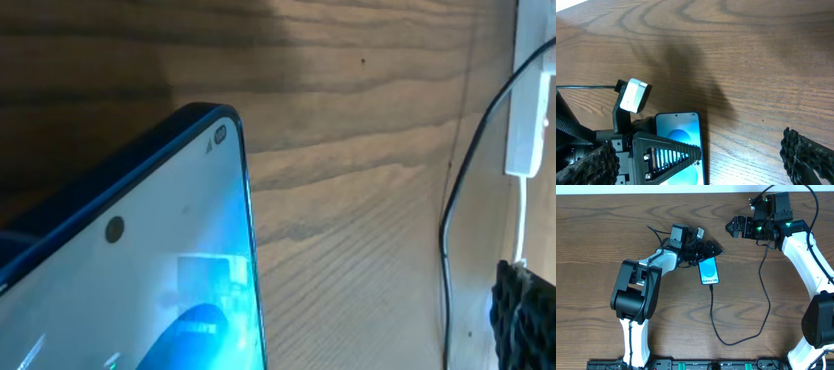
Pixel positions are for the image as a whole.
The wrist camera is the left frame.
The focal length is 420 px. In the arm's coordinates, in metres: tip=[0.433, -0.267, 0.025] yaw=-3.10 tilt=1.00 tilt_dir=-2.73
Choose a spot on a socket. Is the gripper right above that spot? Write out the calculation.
Socket: at (538, 60)
Where the gripper would land: (212, 251)
Error right in the picture ≈ 0.342 m
Error up in the picture ≈ 0.064 m
Picture right, in the arm's axes = (cos(yaw), sin(yaw)) = (cos(-3.10), sin(-3.10)) = (-0.999, -0.042)
Picture up, in the arm's axes = (-sin(yaw), cos(yaw)) = (0.042, -0.999)
Move = error right × picture right + error up × picture up = 0.342 × (-0.999, -0.042) + 0.064 × (0.042, -0.999) = (-0.339, -0.078) m
Target = tip + move = (0.433, -0.267) + (-0.339, -0.078) = (0.094, -0.345) m
Length of the move = √((-0.339)² + (-0.078)²) = 0.348 m
Lined up (within 0.02 m)? 0.348 ≥ 0.02, so no
